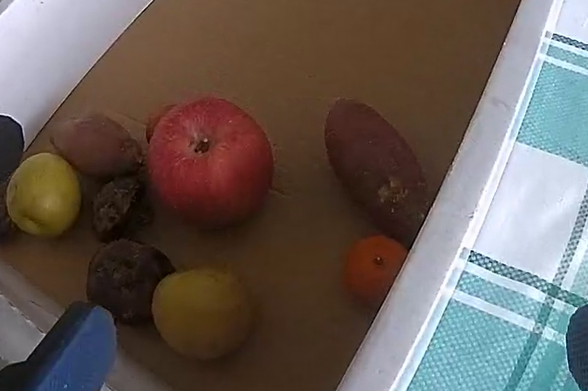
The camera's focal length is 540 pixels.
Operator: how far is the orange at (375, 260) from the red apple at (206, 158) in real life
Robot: ~9.5 cm
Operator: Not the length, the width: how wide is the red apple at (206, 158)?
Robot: ~6.8 cm
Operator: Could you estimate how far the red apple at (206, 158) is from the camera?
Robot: ~25.7 cm
